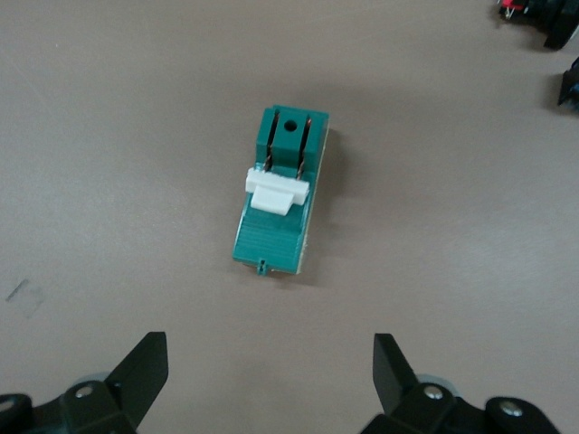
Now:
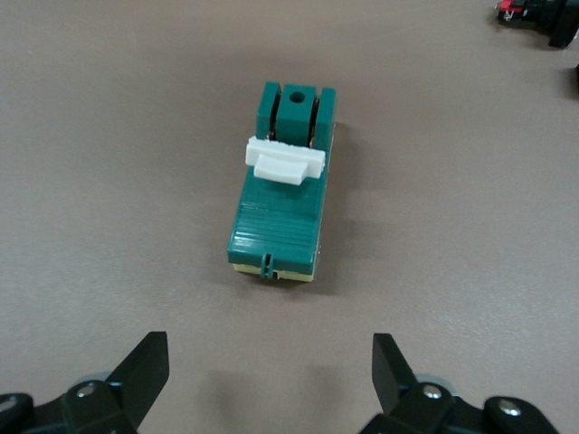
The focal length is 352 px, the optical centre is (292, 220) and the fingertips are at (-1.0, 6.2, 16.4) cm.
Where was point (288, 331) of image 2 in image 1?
[278, 312]
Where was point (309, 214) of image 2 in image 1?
[296, 229]
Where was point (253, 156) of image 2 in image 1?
[252, 186]
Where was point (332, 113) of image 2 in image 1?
[319, 141]
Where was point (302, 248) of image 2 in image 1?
[289, 256]
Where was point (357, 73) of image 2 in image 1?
[353, 75]
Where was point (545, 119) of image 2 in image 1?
[521, 130]
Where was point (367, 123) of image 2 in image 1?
[356, 129]
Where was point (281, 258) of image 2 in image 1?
[273, 263]
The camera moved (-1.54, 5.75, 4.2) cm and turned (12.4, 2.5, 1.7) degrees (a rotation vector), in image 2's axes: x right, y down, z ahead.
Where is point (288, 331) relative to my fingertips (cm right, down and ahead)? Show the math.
Match in image 1: (278, 312)
Lens distortion: small
With the camera's turn undone = (278, 312) rotated by (-12.4, -2.5, -1.7) degrees = (265, 401)
Parallax in y = 401 − 331 = 70 px
Pixels from centre = 401 − 220 = 181 px
Depth = (focal length × move down − pixels from centre × move ahead) ÷ parallax = (352 × 5.75 − 181 × 4.2) ÷ 70 = (2024 − 760.2) ÷ 70 = 1263.8 ÷ 70 = 18.1 cm
Right of the camera = (x − centre x) × depth ÷ focal length = (288 − 292) × 18.1 ÷ 352 = -0.2 cm
Down from the camera = (y − centre y) × depth ÷ focal length = (331 − 220) × 18.1 ÷ 352 = 5.7 cm
From the fingertips = (right, down, depth) − fingertips = (-0.2, 5.7, 18.1) − (-1.0, 6.2, 16.4) = (0.8, -0.5, 1.7) cm
Between the fingers? no
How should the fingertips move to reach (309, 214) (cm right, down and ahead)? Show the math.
Match in image 1: (296, 229)
Lens distortion: small
With the camera's turn undone = (296, 229) rotated by (-12.4, -2.5, -1.7) degrees = (282, 307)
Parallax in y = 307 − 214 = 93 px
Pixels from centre = 307 − 220 = 87 px
Depth = (focal length × move down − pixels from centre × move ahead) ÷ parallax = (352 × 5.75 − 87 × 4.2) ÷ 93 = (2024 − 365.4) ÷ 93 = 1658.6 ÷ 93 = 17.8 cm
Right of the camera = (x − centre x) × depth ÷ focal length = (309 − 292) × 17.8 ÷ 352 = 0.9 cm
Down from the camera = (y − centre y) × depth ÷ focal length = (214 − 220) × 17.8 ÷ 352 = -0.3 cm
From the fingertips = (right, down, depth) − fingertips = (0.9, -0.3, 17.8) − (-1.0, 6.2, 16.4) = (1.9, -6.5, 1.4) cm
Between the fingers? no
